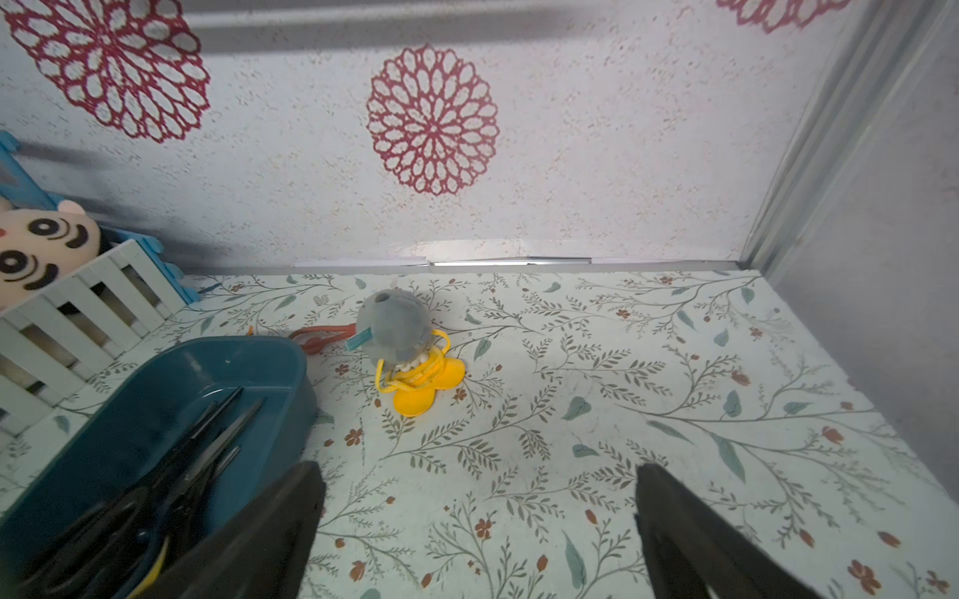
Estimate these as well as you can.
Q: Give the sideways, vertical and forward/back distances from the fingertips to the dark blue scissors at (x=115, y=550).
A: Getting the fingertips onto the dark blue scissors at (x=115, y=550) requires moving 252 mm to the left, 166 mm down and 69 mm forward.
